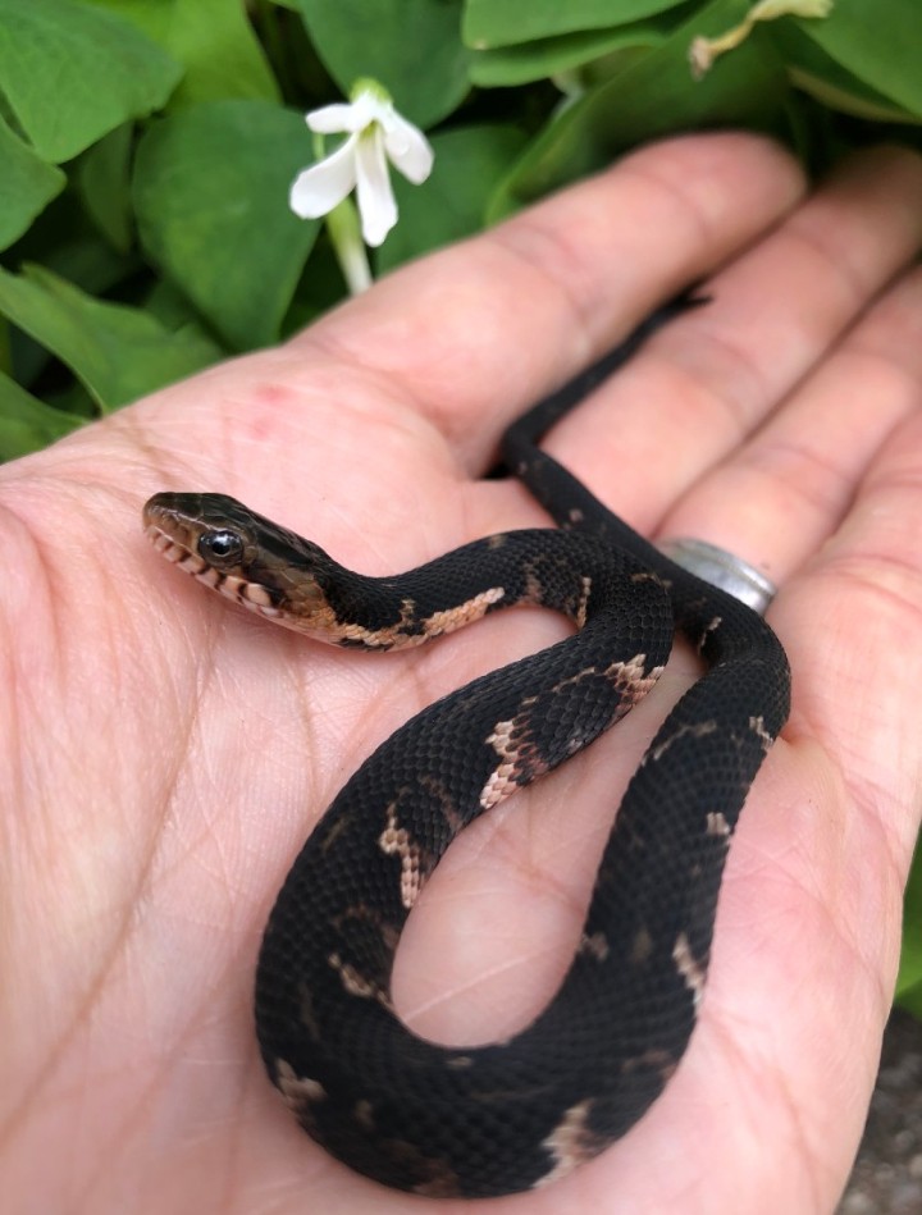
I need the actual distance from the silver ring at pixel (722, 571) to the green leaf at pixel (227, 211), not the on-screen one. Around 8.1 cm.
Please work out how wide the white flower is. About 1.8 cm.
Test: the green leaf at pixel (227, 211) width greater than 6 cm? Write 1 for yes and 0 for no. 0
